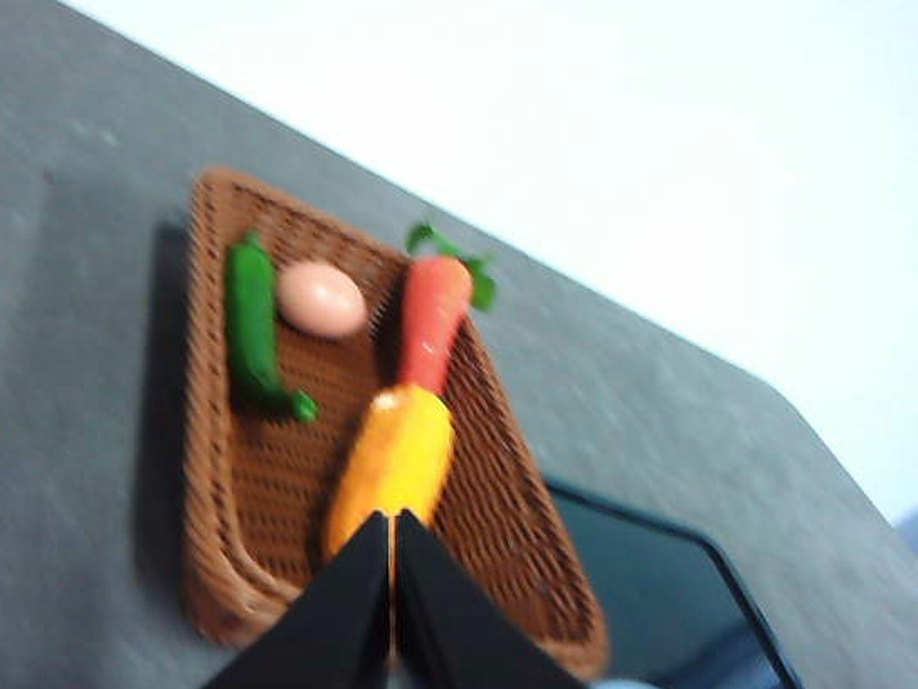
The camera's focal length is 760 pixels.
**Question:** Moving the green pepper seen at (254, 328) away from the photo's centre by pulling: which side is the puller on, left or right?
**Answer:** left

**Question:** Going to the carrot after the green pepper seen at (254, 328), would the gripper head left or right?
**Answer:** right

